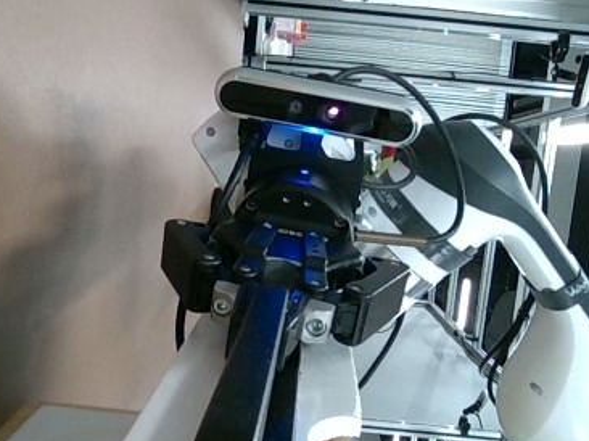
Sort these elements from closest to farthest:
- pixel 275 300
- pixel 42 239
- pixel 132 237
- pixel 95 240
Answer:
pixel 275 300 < pixel 42 239 < pixel 95 240 < pixel 132 237

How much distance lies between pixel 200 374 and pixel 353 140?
0.507ft

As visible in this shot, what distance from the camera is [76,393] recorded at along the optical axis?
1.597ft

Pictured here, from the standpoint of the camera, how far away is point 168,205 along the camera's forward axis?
0.779 m

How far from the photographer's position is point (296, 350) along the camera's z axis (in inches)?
8.45

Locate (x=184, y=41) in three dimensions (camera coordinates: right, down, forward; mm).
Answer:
(-140, -227, 790)

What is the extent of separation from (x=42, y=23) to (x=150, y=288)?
1.340ft

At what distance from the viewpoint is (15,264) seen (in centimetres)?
35.8

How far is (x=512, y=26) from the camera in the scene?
1.357 meters

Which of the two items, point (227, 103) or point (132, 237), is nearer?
point (227, 103)

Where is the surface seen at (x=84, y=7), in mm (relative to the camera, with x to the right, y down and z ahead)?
(-148, -150, 433)

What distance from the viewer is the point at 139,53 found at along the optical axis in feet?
1.924

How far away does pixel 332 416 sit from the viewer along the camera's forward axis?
174mm

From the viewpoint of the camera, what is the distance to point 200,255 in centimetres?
23.6

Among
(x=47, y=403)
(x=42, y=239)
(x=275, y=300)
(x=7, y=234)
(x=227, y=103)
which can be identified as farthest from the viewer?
(x=47, y=403)

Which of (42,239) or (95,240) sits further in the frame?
(95,240)

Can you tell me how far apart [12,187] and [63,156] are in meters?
0.075

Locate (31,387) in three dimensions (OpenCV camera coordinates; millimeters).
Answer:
(-173, 109, 397)

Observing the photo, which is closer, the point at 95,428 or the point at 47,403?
the point at 95,428

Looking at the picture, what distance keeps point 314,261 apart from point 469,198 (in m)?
0.296

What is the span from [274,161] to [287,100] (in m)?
0.031

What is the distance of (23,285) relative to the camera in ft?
1.225

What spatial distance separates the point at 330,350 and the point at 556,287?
39.0 centimetres
